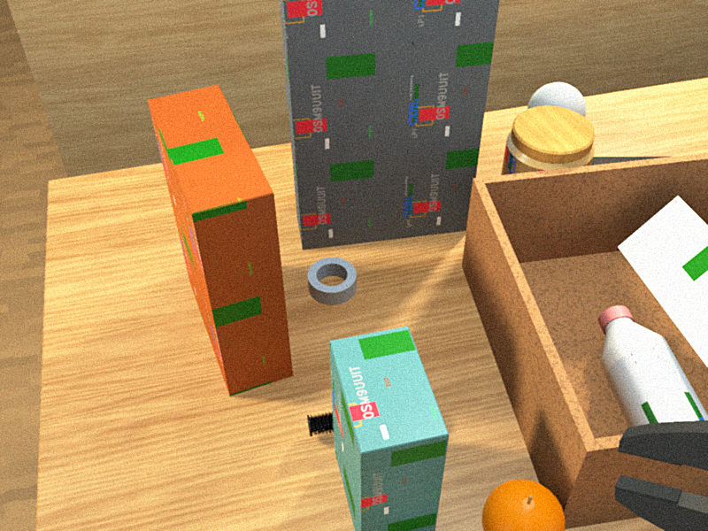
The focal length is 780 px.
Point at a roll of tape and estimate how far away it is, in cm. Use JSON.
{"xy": [332, 291], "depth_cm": 78.2}
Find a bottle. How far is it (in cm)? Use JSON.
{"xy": [644, 373], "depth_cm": 65.7}
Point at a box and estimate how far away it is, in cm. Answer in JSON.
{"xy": [387, 432], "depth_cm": 51.3}
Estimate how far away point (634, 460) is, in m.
0.560
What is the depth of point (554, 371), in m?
0.586
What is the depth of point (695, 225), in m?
0.717
